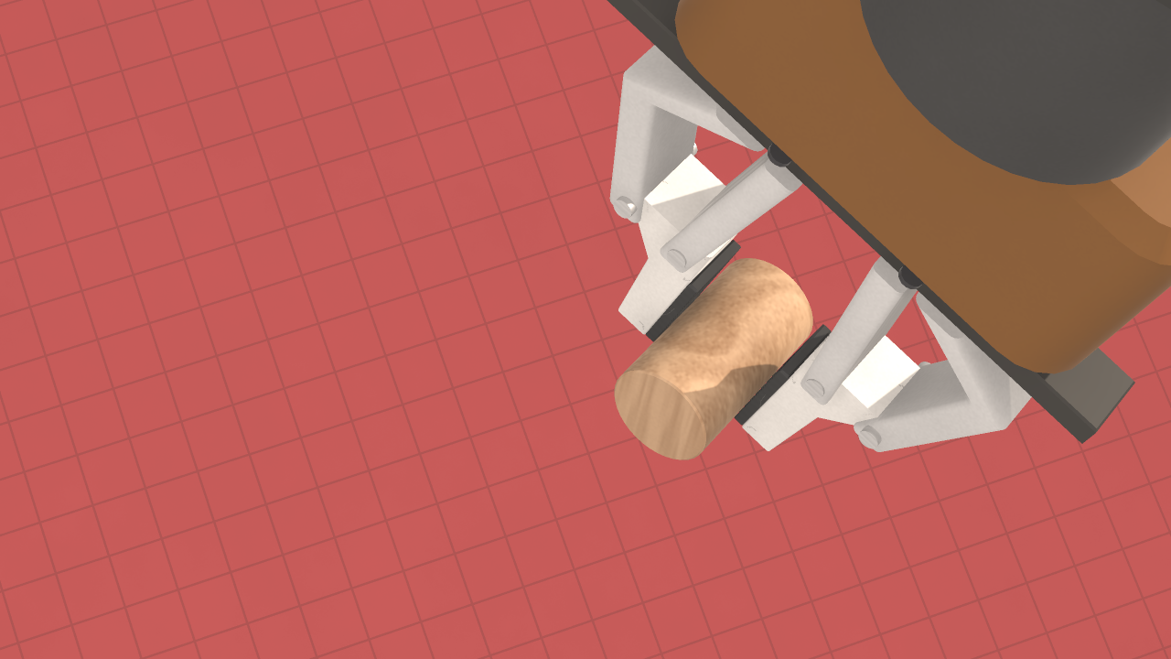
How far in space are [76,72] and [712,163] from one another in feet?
1.239

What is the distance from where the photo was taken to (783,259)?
5.049 feet

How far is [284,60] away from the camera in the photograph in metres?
1.546

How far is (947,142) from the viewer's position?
0.464 meters

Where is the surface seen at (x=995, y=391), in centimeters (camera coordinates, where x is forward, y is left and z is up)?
(50.7, -8.0, -1.2)

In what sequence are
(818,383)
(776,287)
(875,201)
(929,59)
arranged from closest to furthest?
(929,59)
(875,201)
(818,383)
(776,287)

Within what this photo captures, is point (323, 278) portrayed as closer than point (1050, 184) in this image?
No

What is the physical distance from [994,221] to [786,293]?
0.333 feet

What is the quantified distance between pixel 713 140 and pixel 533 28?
0.416ft

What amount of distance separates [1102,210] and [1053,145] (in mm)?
26

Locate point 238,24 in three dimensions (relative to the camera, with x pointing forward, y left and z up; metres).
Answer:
(1.550, 0.206, 0.181)

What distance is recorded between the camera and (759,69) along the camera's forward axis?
482 millimetres

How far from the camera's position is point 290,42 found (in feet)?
5.083

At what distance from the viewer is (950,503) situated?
150.7 centimetres

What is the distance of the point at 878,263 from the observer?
1.645ft

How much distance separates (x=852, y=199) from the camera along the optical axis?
488mm

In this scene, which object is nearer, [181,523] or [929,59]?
[929,59]
